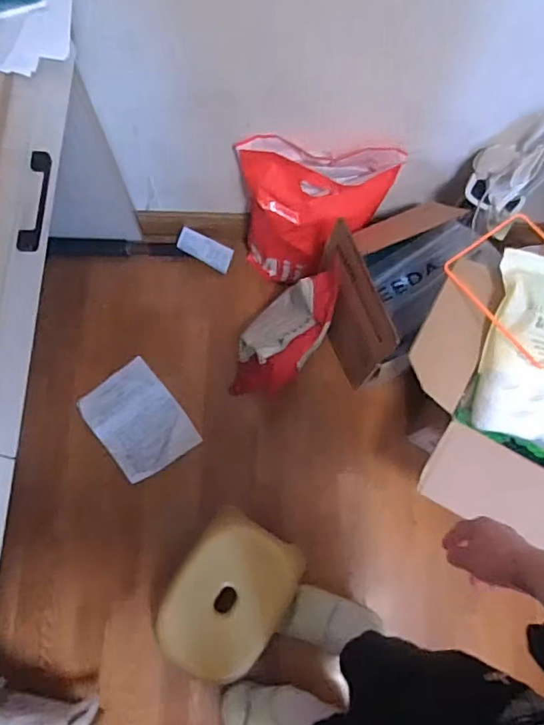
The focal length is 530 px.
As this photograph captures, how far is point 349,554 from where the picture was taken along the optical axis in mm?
1202

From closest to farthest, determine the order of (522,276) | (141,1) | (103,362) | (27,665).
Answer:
(141,1)
(522,276)
(27,665)
(103,362)

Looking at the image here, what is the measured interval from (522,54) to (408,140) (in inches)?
9.32

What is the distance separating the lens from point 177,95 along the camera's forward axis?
96.7 centimetres

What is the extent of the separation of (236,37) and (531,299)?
668mm

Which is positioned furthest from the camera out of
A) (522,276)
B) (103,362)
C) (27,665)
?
(103,362)

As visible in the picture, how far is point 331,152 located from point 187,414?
65.1cm

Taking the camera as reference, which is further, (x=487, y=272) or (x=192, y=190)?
(x=192, y=190)

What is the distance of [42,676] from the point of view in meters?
1.074

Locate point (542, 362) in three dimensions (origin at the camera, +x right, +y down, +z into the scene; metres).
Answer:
(0.456, -0.001, 0.901)

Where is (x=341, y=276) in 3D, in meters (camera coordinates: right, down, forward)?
(0.136, -0.171, 1.055)

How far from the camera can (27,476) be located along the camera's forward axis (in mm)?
1176

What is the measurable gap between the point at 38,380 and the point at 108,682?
663mm

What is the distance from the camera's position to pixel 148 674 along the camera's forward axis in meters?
1.092

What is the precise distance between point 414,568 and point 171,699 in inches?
22.49

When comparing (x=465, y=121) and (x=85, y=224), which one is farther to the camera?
(x=85, y=224)

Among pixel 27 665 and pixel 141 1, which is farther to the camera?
pixel 27 665

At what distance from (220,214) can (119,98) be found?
0.390 meters

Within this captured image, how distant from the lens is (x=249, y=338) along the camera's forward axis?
1166 mm

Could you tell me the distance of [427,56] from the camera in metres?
0.861

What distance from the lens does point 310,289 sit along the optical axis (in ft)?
3.483

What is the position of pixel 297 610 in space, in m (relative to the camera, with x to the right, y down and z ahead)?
(0.052, 0.501, 1.077)

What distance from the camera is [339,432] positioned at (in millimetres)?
1252
